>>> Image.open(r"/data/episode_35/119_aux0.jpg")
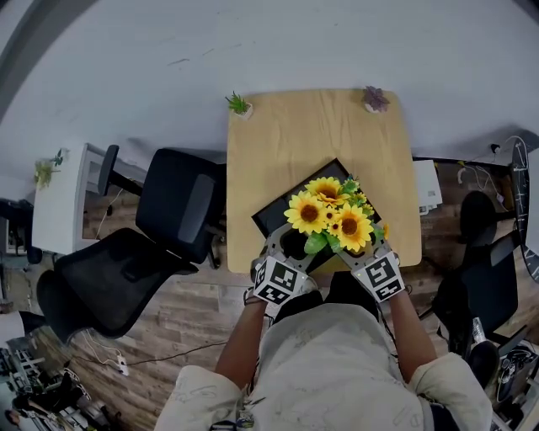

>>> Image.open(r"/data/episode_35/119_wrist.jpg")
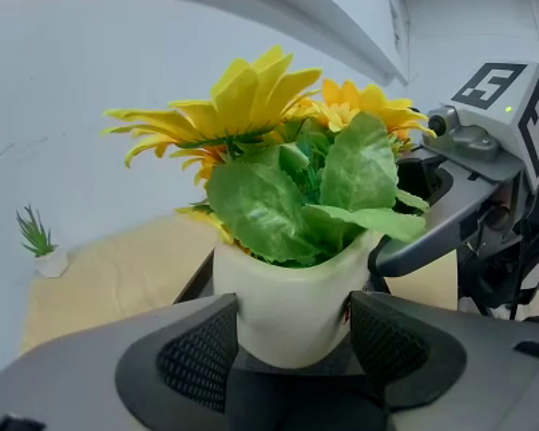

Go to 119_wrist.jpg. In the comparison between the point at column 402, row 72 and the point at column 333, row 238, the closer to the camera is the point at column 333, row 238.
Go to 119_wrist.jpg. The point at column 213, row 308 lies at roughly eight centimetres from the camera.
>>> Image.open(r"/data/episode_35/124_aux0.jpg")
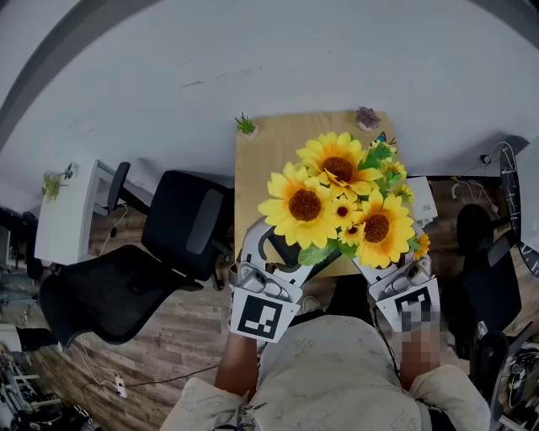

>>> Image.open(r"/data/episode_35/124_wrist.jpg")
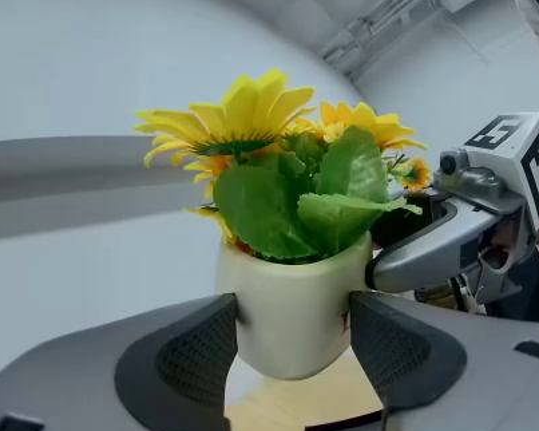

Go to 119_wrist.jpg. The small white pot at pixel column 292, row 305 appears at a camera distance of nine centimetres.
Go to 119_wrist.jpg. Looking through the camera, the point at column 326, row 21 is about seventy centimetres away.
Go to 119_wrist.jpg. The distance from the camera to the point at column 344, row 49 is ninety-four centimetres.
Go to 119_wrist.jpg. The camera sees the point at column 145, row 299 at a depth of twenty-five centimetres.
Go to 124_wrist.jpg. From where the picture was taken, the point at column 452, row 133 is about one hundred eighty-four centimetres away.
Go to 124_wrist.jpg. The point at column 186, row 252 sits fifty-seven centimetres from the camera.
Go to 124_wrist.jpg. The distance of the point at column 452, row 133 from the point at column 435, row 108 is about forty-one centimetres.
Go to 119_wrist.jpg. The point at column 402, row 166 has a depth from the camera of fifteen centimetres.
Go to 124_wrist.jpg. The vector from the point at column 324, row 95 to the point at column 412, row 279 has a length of one hundred seventy-two centimetres.
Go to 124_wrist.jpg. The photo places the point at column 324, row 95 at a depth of one hundred forty-four centimetres.
